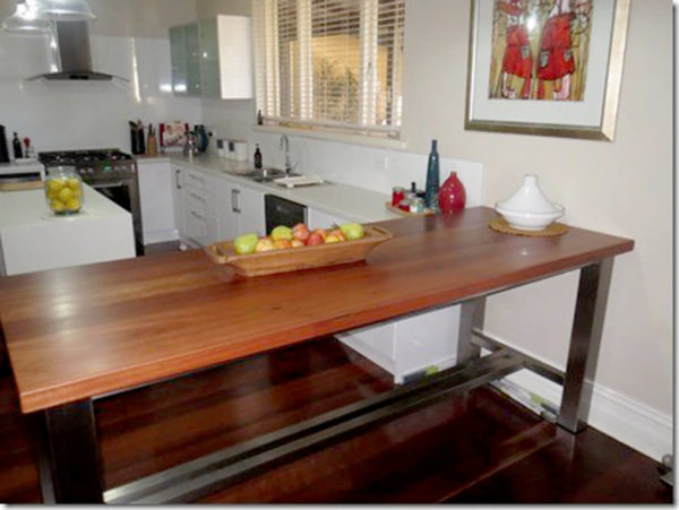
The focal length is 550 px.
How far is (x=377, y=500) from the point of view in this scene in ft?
6.66

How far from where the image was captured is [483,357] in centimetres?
241

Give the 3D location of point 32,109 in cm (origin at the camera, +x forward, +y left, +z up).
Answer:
(500, 282, 134)

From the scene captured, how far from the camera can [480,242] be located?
2135 mm

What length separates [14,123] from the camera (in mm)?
4953

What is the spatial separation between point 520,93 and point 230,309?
1786 millimetres

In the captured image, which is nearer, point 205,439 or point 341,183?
point 205,439

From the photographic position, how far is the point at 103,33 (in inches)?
203

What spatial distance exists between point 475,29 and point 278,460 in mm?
2151

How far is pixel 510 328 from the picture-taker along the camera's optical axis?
9.21ft

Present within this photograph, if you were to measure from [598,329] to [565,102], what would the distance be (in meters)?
0.98

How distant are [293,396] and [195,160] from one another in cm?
312

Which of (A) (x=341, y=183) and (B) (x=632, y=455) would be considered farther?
(A) (x=341, y=183)

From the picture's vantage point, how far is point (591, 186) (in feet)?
7.57

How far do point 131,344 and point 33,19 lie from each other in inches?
118

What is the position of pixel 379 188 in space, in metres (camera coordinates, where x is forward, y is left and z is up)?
(3.51, -0.26, 0.43)

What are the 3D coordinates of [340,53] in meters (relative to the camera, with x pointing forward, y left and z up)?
(3.76, 0.00, 1.39)

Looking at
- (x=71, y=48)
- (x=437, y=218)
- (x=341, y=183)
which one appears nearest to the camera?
(x=437, y=218)

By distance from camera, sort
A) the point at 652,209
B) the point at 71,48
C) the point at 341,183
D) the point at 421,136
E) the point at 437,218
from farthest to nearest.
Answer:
the point at 71,48
the point at 341,183
the point at 421,136
the point at 437,218
the point at 652,209

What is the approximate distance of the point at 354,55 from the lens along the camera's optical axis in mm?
3635

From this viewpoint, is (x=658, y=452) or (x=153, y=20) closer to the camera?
(x=658, y=452)

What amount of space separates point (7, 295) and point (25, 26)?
8.91 ft

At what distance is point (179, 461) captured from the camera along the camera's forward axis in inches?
87.7
